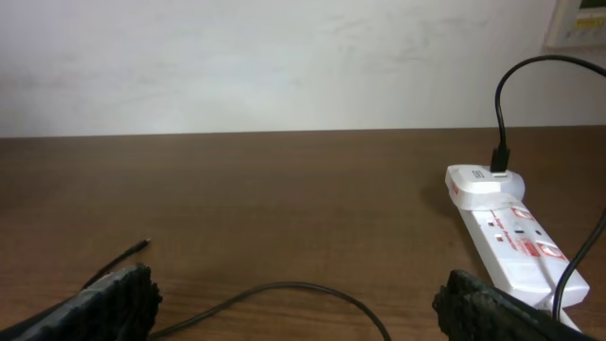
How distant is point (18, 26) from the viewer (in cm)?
59.1

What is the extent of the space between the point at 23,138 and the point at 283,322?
2.627ft

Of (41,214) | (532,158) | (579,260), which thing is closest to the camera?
(579,260)

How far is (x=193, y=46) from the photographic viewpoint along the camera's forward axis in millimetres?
574

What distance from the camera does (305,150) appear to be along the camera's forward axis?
559 mm

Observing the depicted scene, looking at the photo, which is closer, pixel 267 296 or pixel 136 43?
pixel 267 296

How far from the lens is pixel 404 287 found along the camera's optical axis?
0.291 metres

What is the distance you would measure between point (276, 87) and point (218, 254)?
0.360 metres

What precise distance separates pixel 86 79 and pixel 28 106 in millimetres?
177

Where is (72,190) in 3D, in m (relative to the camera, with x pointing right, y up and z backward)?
(-0.367, -0.034, -0.491)

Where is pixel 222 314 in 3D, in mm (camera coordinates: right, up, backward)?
(-72, -132, -279)

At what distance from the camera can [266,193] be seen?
0.447 m

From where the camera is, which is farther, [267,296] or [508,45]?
[508,45]

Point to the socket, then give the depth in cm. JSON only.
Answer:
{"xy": [506, 236], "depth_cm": 30.3}

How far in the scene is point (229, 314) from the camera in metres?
0.278

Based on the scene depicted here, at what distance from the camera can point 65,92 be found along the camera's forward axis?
2.136ft

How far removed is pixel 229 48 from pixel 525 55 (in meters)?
0.518

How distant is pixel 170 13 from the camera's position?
1.801 feet
